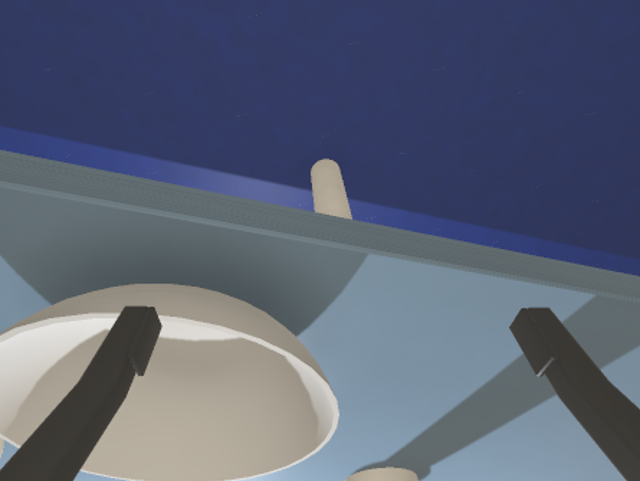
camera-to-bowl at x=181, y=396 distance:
0.25 m
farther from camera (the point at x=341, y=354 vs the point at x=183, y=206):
The point at x=341, y=354
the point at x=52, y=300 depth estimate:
0.20 m
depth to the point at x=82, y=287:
0.19 m
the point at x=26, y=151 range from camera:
0.93 m
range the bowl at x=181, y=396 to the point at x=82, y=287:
0.11 m
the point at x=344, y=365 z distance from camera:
0.26 m
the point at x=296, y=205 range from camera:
1.11 m
